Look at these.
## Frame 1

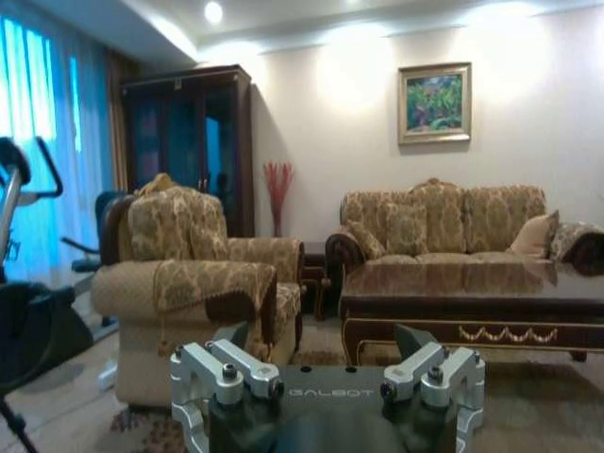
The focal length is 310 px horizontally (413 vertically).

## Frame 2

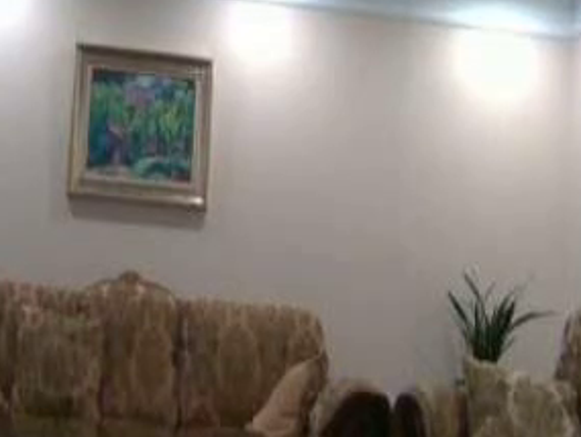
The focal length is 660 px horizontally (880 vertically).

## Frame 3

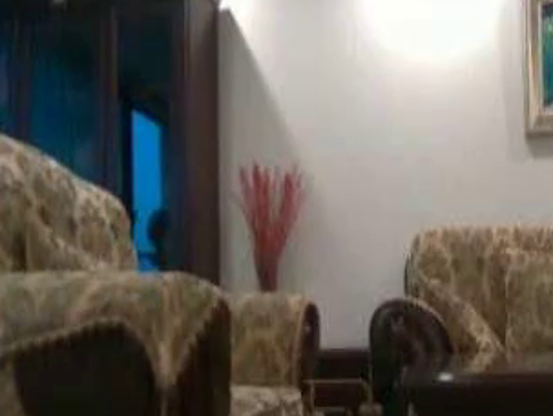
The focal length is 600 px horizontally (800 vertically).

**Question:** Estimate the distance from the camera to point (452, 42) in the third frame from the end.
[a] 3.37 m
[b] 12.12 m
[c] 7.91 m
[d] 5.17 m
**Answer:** [a]

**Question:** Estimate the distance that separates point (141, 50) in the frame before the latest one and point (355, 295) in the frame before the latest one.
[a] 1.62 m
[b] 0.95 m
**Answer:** [a]

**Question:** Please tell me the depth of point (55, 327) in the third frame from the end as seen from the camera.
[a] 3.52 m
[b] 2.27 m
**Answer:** [b]

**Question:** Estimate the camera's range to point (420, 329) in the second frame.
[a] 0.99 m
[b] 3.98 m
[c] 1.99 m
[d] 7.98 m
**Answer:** [b]

